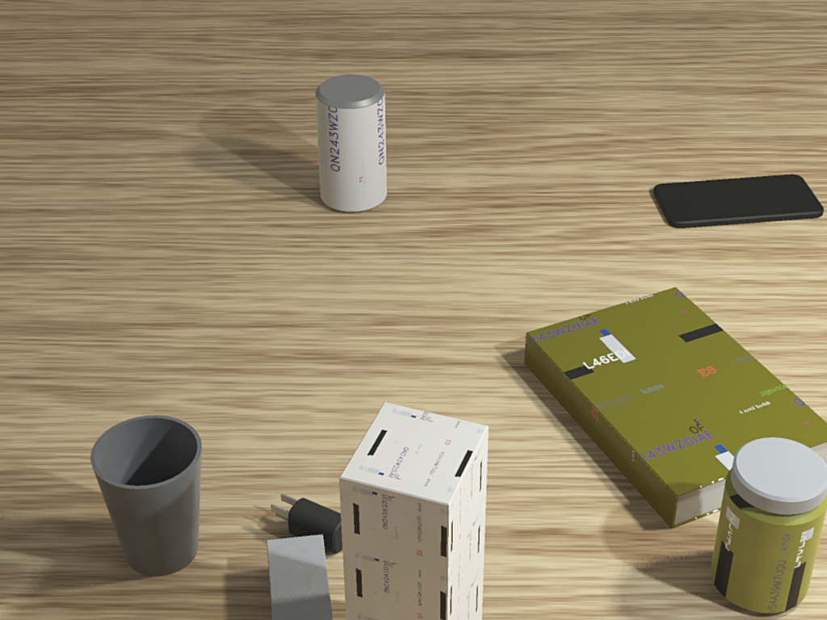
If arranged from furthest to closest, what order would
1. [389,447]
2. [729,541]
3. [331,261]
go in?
[331,261] > [729,541] > [389,447]

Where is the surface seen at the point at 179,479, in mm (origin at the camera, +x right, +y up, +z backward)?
(-156, -113, -933)

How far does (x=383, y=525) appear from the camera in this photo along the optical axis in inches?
31.56

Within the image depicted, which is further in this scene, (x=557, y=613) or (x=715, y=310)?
(x=715, y=310)

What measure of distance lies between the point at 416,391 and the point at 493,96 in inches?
20.92

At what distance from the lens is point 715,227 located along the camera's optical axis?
1354 millimetres

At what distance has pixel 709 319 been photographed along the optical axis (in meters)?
1.177

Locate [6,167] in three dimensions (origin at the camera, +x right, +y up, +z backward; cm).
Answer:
(-42.2, 14.8, -145.4)

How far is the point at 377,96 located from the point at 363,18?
462 mm

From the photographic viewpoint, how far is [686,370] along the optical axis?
3.678 feet

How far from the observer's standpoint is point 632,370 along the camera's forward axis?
44.18 inches

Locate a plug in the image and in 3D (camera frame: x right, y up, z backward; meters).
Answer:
(312, 521), at (-0.072, -0.150, -0.996)

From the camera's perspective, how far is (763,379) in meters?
1.112

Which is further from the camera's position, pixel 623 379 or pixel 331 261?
pixel 331 261

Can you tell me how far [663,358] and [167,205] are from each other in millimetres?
535

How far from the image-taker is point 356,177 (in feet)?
4.426

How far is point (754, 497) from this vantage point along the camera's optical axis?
90.2 cm

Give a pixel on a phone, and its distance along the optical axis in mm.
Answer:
[737,201], 1376 mm

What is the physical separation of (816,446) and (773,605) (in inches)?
6.18
